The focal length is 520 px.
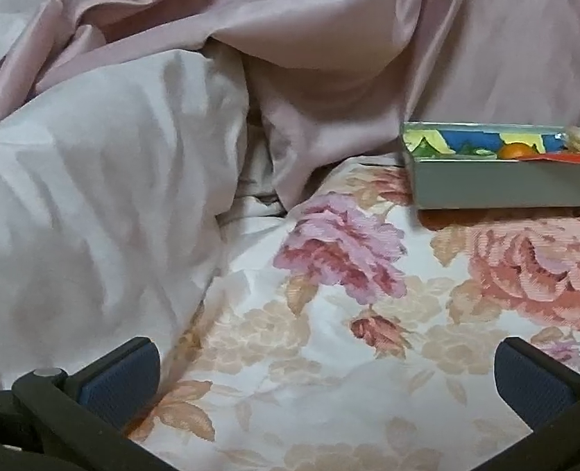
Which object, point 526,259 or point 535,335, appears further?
point 526,259

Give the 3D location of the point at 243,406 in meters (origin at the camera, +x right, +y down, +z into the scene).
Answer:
(-0.029, 0.103, 0.302)

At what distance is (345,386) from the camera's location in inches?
12.03

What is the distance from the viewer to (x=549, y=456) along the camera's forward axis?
0.208 ft

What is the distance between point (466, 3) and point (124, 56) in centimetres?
47.1

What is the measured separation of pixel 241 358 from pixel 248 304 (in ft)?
0.226

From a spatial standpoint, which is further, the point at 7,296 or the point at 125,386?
the point at 7,296

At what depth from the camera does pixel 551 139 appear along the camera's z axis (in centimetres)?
56.1

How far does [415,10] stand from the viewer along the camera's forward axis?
1.712 ft

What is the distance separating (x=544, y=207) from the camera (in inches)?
14.65

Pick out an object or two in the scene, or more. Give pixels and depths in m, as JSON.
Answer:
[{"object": "floral bedspread", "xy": [565, 295], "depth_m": 0.355}]

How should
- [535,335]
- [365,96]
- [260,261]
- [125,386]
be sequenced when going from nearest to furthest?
[125,386]
[535,335]
[260,261]
[365,96]

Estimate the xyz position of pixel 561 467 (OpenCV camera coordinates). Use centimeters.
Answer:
(3.8, 3.3, 6.1)

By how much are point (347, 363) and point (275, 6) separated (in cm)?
30.4

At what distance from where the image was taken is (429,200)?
36.9 cm

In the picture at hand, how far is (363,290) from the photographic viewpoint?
1.271 feet

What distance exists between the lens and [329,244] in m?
0.409

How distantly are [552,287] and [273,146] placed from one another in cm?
30.2
